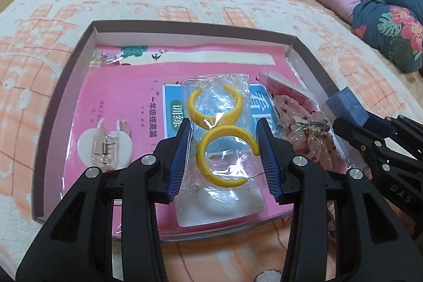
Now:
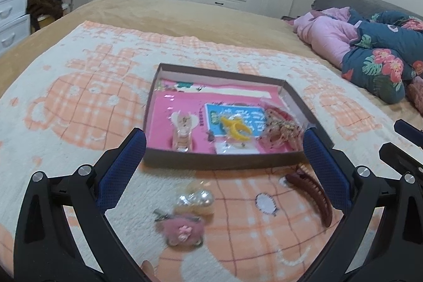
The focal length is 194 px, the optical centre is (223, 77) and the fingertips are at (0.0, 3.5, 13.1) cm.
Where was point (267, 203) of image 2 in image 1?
[273, 280]
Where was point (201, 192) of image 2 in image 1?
out of view
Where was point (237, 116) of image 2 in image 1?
[220, 107]
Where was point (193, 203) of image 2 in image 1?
out of view
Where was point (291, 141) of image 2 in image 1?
[324, 161]
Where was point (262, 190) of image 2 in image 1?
[266, 266]
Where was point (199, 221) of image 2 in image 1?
out of view
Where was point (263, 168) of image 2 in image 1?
[269, 222]
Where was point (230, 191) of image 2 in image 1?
[208, 275]
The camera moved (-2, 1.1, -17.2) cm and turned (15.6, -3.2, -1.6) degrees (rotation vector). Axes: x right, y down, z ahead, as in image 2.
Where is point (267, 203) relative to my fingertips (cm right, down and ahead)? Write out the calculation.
In image 1: (273, 280)
Lens distortion: too large to triangulate
Depth by eye ≈ 20.4 cm
Right of the camera ≈ 5.6 cm
Down from the camera ≈ 15.9 cm
From the fingertips = (right, down, depth) − fingertips = (5.6, 15.9, 20.4) − (0.0, 3.5, 13.1) = (5.6, 12.4, 7.3) cm
Between the fingers? no
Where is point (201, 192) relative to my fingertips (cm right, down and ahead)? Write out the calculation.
In image 1: out of view, so can't triangulate
Depth by eye ≈ 17.3 cm
Right of the camera ≈ -2.3 cm
Down from the camera ≈ 11.8 cm
From the fingertips = (right, down, depth) − fingertips = (-2.3, 11.8, 17.3) − (0.0, 3.5, 13.1) = (-2.3, 8.3, 4.2) cm
Between the fingers? no
